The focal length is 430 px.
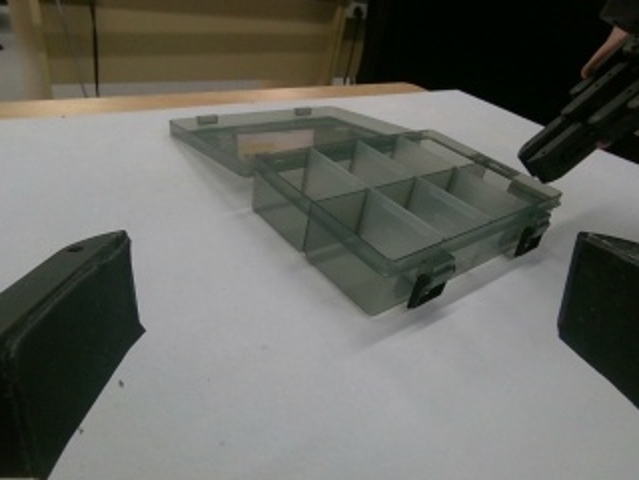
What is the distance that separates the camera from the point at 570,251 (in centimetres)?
34.9

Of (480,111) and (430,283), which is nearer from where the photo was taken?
(430,283)

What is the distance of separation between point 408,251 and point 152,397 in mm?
161

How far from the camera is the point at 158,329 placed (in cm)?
20.8

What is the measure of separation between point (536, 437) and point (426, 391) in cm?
5.2

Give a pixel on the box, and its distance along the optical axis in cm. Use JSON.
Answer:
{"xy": [378, 263], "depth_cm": 22.2}

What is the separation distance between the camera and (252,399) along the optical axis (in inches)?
7.37

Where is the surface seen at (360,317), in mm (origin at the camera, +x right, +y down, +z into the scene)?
(23, 43, 242)

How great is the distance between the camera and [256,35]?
1.606 meters

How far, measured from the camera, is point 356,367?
0.213m

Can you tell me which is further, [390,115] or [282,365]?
[390,115]

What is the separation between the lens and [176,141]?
1.251ft

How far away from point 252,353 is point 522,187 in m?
0.251

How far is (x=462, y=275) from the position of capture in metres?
0.294

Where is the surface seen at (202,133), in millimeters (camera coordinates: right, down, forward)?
(-109, -99, 397)

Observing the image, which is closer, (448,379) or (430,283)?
(448,379)

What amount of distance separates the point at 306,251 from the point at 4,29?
11.536 feet

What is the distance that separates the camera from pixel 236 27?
61.08 inches
